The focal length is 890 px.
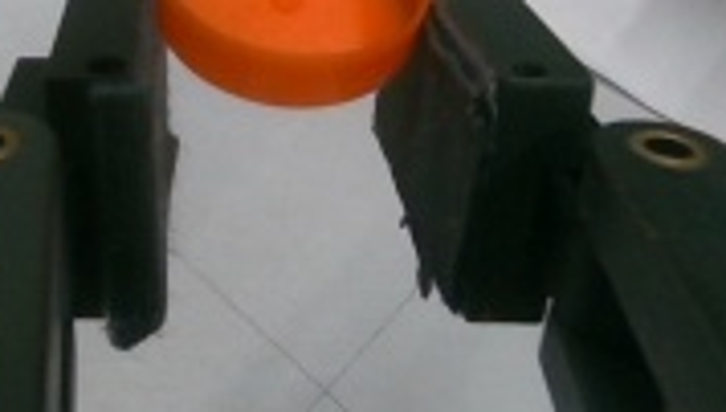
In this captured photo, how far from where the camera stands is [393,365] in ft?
0.558

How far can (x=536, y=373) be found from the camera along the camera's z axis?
0.574 feet

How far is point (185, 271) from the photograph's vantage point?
170 mm

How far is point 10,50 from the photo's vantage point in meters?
0.188

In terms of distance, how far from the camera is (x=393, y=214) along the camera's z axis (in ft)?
0.611

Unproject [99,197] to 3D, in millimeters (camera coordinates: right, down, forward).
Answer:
(-25, -1, 81)

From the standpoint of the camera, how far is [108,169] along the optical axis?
0.079 meters

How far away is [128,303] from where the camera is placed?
8.6 centimetres

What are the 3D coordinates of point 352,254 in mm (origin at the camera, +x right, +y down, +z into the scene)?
(-3, 9, 180)

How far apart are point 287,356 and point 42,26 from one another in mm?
94

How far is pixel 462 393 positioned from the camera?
170 millimetres

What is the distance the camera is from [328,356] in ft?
0.551

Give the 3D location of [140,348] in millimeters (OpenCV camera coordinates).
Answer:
(-41, 26, 161)
